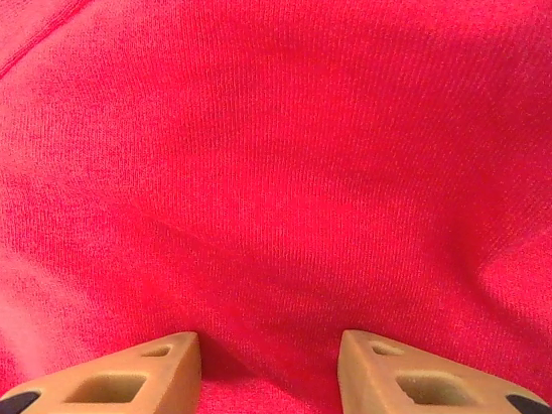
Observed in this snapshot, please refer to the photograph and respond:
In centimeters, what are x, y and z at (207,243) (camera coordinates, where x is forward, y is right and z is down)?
(8.8, -1.5, 0.8)

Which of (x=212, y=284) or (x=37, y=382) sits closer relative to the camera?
(x=37, y=382)

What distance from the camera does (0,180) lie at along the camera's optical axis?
0.294ft

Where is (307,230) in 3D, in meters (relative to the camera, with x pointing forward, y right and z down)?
(0.084, 0.007, 0.005)

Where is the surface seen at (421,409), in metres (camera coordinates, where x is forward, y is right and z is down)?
(0.060, 0.022, 0.031)

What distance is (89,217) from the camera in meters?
0.09

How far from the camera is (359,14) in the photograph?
0.07 m

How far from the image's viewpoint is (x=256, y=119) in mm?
81

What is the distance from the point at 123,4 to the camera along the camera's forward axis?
7.9 centimetres

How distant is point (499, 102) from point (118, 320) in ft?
0.31

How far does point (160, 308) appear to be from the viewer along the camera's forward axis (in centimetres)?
9.1

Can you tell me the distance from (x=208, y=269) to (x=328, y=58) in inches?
2.02

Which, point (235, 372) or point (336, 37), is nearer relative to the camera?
point (336, 37)

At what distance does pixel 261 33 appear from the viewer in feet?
0.25

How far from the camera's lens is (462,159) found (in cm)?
8.0

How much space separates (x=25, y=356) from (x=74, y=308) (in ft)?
0.08

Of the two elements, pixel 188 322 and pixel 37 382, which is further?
pixel 188 322

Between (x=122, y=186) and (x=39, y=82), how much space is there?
0.03 metres

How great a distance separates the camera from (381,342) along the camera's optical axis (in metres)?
0.08

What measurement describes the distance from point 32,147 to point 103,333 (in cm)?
4.5

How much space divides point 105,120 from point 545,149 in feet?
0.30
